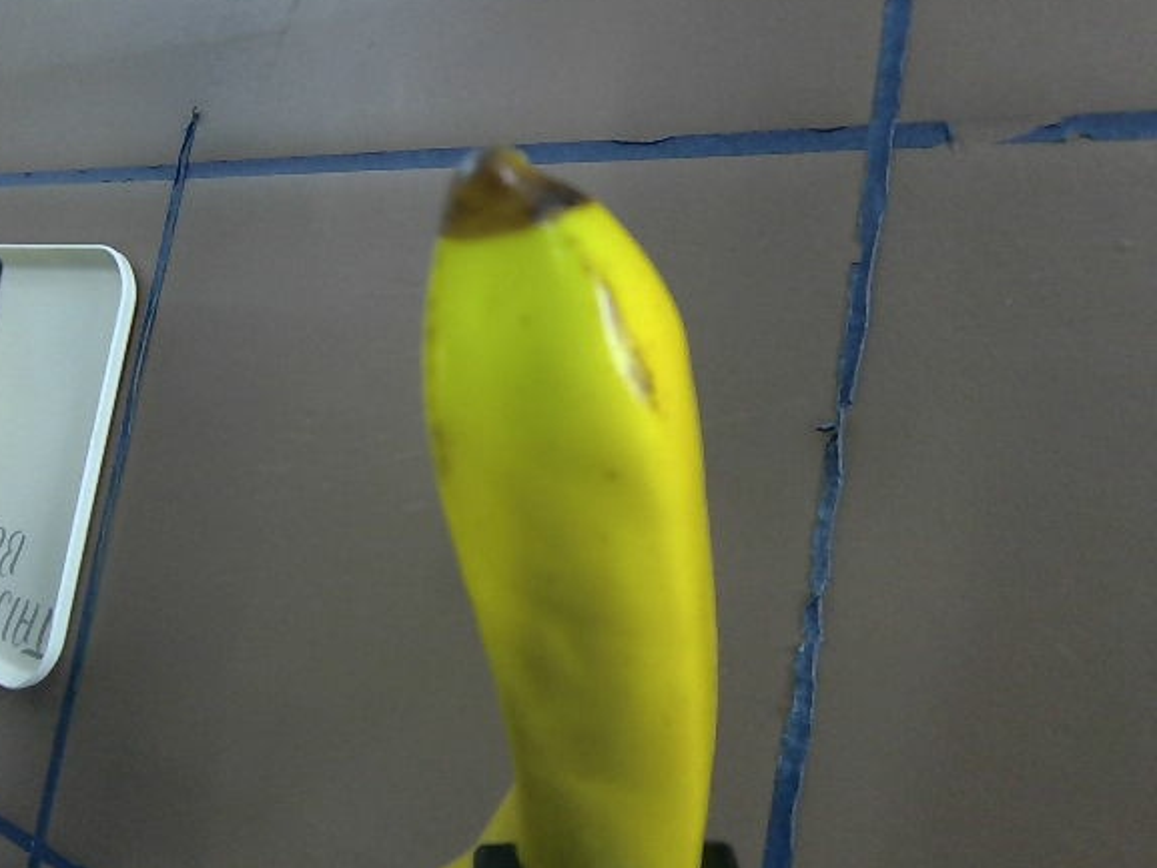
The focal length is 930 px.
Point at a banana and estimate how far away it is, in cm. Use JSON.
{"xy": [558, 381], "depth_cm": 10.0}
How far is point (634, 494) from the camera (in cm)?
10.3
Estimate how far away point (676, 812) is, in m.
0.12
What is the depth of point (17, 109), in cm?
66.4
